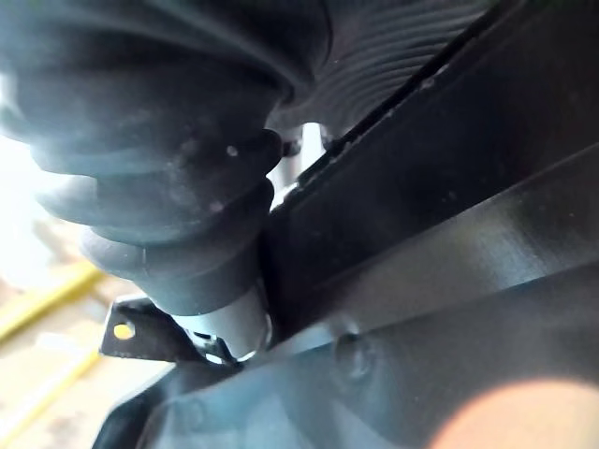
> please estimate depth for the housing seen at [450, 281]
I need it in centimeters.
7.7
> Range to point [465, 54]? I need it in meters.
0.072
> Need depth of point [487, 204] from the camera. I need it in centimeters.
7.2
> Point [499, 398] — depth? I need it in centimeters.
6.7
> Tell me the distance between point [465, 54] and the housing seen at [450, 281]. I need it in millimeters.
59
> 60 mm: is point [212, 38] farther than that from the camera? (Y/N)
N
